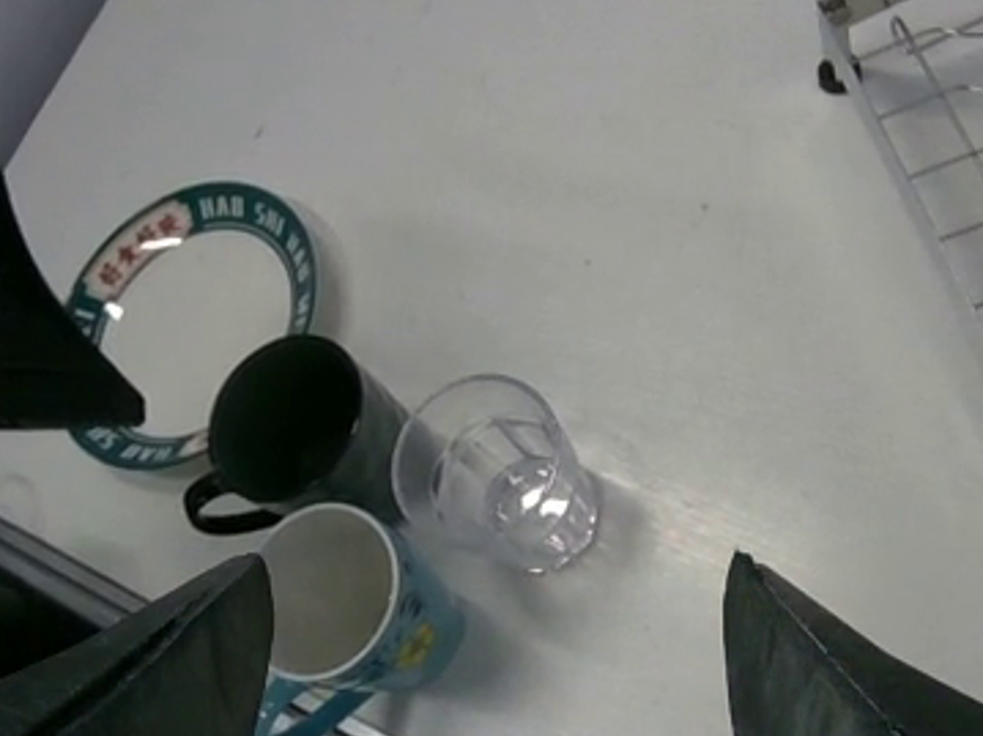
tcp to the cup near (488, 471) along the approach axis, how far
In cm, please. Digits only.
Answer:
26.4
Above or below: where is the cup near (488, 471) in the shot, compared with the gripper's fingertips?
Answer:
above
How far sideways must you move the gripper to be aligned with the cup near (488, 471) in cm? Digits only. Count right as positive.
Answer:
-1.9
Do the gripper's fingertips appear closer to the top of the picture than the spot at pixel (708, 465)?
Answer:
no
